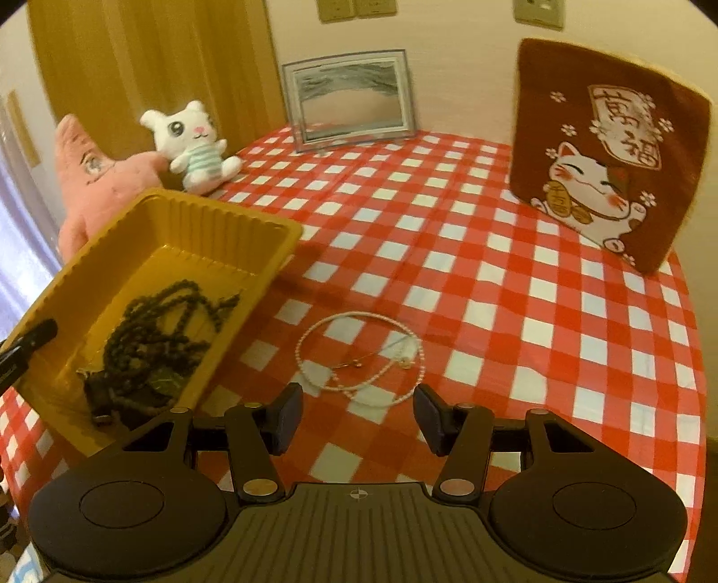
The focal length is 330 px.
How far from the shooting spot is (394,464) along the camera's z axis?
20.2 centimetres

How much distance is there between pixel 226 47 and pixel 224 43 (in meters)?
0.01

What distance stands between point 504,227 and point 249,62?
0.61 m

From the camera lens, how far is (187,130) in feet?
1.39

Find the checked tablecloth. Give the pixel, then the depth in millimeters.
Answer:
[494, 278], 301 millimeters

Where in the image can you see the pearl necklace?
(359, 354)

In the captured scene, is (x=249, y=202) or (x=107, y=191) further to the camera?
(x=249, y=202)

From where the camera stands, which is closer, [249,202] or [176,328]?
[176,328]

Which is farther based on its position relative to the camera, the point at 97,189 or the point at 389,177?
the point at 389,177

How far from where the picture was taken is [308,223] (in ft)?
1.32

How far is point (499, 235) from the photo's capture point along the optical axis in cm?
34.4

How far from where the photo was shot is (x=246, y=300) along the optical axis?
0.808 ft

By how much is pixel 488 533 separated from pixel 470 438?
0.03 m

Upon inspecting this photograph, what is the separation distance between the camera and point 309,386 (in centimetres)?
25.1

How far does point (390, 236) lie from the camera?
1.193ft

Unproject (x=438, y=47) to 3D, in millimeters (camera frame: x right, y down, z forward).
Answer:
(142, -463, 447)

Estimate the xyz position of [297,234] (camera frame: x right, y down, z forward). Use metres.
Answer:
(-0.056, -0.069, 0.301)

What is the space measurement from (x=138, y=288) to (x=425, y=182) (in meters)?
0.39

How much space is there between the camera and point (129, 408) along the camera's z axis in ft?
0.65
